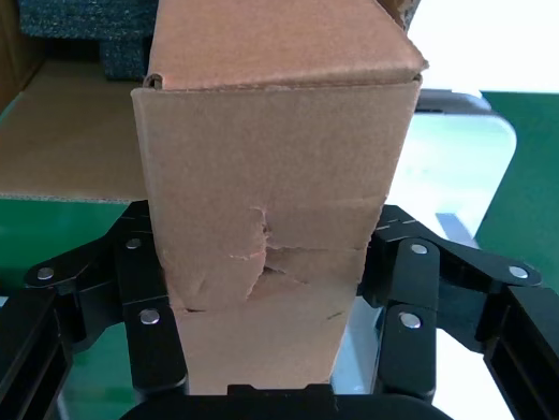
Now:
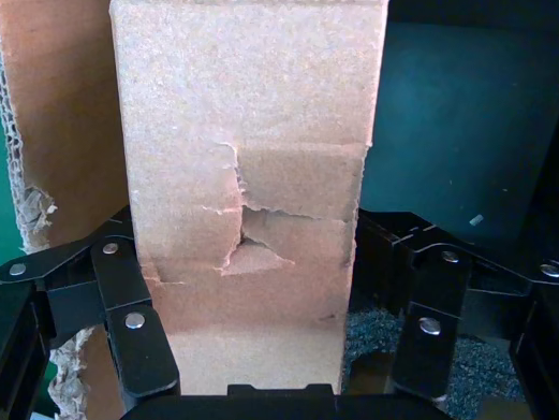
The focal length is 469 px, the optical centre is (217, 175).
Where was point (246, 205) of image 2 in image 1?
moved
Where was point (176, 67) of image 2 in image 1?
moved
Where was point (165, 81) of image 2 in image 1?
moved
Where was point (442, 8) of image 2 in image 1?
out of view
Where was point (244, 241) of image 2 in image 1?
moved
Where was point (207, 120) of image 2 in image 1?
moved
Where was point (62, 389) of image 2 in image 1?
out of view
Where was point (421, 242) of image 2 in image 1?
on the gripper
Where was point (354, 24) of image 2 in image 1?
moved
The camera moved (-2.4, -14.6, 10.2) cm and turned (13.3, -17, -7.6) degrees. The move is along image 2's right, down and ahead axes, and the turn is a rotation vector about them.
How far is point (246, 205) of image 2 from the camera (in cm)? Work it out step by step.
In image 1: it moved, so can't triangulate
Depth by eye ≈ 11.5 cm
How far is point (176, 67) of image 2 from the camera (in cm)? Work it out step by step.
In image 1: it moved, so can't triangulate
Depth by eye ≈ 10.2 cm
